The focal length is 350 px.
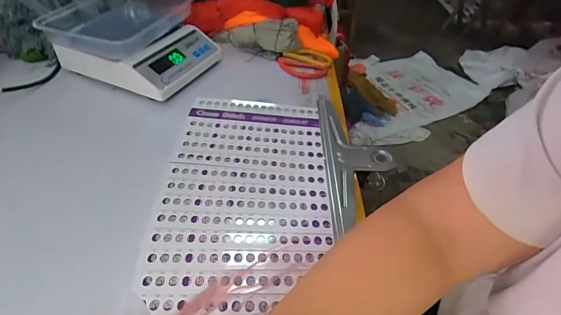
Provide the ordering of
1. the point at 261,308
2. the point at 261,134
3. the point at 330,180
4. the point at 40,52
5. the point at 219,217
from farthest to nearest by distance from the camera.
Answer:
the point at 40,52
the point at 261,134
the point at 330,180
the point at 219,217
the point at 261,308

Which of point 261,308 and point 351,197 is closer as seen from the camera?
point 261,308

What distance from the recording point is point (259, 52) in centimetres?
73.6

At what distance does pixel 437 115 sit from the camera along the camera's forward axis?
1.605m

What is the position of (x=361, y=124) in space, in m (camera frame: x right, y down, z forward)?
(0.350, -0.144, 1.500)

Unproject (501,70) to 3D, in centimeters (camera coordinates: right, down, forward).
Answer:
(114.8, -45.3, 179.7)

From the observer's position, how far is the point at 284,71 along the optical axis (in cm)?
70.9

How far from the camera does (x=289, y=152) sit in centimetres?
52.1

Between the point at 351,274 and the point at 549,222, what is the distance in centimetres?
14.1

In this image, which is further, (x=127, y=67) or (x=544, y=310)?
(x=127, y=67)

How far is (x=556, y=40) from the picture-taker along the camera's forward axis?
6.046 ft

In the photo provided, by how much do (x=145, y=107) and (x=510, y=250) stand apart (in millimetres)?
569

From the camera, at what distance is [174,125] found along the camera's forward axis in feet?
2.057

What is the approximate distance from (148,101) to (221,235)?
1.026 feet

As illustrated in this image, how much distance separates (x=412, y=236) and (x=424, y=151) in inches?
51.71

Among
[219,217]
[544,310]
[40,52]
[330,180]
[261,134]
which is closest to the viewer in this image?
[544,310]

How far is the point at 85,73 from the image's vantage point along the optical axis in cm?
62.6

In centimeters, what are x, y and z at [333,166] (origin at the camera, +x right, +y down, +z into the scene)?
(7.6, 1.3, 50.4)

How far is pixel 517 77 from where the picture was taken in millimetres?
1741

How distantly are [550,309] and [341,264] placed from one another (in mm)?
139

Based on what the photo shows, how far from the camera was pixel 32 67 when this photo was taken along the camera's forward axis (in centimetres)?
66.2

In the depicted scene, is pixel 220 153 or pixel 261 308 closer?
pixel 261 308

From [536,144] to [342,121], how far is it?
36.4cm
